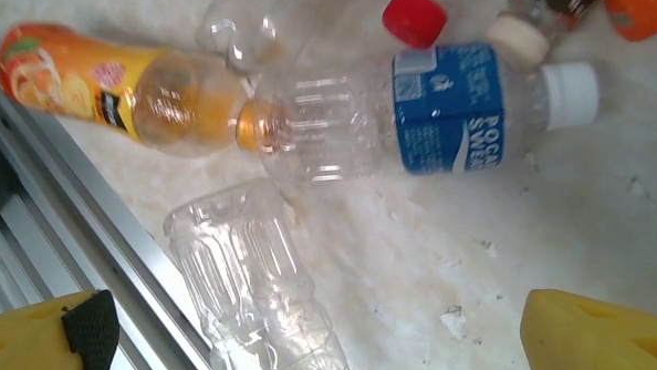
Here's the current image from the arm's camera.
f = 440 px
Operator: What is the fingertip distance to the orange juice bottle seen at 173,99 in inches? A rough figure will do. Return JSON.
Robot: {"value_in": 7}
